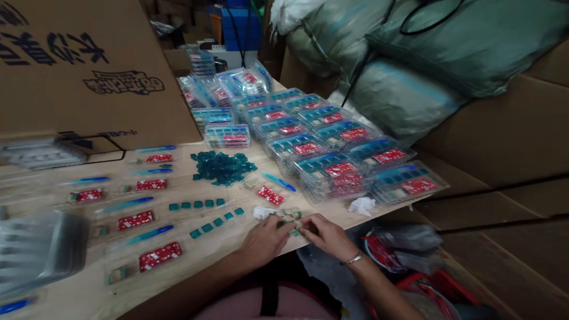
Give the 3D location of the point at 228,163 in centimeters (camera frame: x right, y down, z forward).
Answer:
(-17.1, 1.5, 47.8)

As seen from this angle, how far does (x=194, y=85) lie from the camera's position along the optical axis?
1.969ft

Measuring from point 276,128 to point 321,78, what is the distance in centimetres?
83.1

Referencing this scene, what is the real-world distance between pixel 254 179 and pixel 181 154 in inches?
10.76

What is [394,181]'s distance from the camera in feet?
1.43

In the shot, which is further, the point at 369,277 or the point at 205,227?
the point at 205,227

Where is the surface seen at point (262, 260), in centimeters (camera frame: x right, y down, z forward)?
(-4.2, 24.3, 27.9)

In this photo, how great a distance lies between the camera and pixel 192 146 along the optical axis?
0.54 meters

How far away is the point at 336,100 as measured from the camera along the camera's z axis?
94.6cm

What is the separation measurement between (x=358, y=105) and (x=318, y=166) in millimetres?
640

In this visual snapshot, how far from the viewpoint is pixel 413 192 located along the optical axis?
430mm

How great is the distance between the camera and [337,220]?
42.9 cm

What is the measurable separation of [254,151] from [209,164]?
16.6cm

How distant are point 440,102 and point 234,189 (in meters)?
0.77

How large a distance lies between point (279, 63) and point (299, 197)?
1.46 m

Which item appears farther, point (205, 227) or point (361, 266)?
point (205, 227)

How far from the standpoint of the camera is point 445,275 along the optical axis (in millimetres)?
977

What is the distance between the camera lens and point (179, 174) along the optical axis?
442 mm

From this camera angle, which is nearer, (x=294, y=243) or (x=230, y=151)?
(x=294, y=243)

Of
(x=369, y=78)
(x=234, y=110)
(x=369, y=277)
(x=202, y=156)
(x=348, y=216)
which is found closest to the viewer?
(x=369, y=277)

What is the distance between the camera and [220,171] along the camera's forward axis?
0.45 metres

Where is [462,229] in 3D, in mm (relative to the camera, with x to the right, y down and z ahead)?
(789, 424, 840)

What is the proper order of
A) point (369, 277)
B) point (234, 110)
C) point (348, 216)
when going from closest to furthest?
point (369, 277)
point (348, 216)
point (234, 110)
